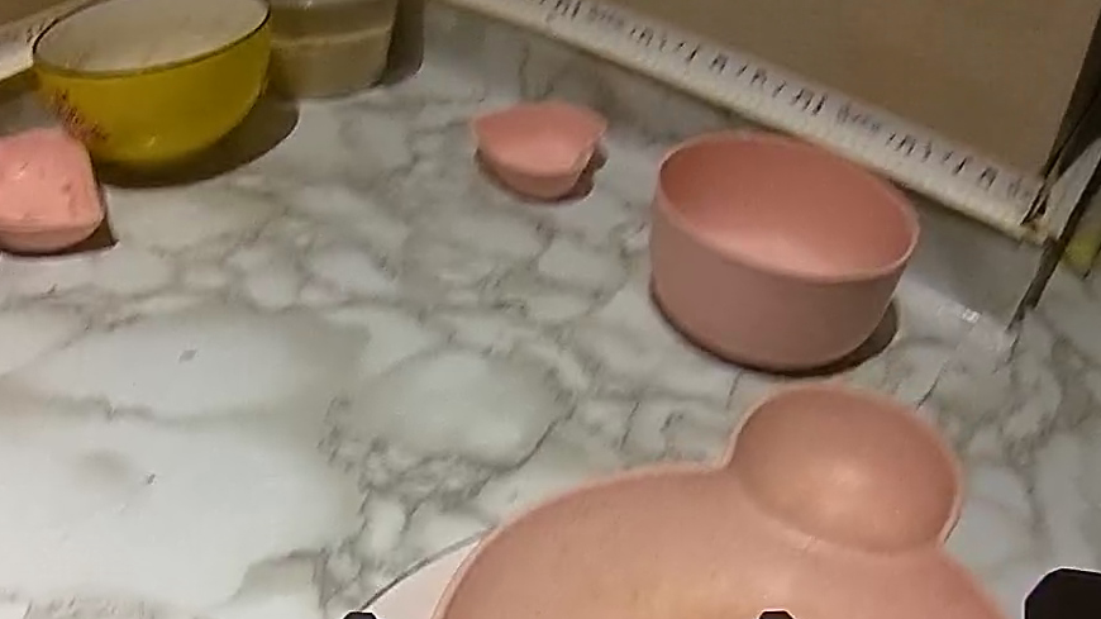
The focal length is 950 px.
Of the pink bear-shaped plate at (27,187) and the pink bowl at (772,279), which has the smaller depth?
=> the pink bowl
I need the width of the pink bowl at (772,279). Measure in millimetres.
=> 103 mm
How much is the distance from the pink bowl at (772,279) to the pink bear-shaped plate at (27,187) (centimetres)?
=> 36.6 cm
